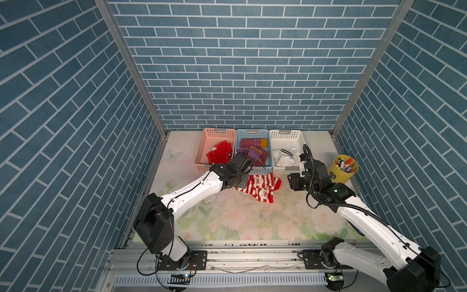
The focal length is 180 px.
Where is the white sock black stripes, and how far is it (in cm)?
(286, 158), 100.5 cm
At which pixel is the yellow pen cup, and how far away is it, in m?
(345, 167), 0.924 m
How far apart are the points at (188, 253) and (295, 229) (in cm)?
48.2
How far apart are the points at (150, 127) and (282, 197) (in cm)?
88.8
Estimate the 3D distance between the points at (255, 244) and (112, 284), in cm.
59.2
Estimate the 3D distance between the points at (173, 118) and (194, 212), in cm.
63.3
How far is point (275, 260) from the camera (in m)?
0.76
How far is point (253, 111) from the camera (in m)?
1.13
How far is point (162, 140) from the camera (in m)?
1.26
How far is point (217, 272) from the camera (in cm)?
73.0
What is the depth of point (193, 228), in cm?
84.0
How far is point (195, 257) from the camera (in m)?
0.75
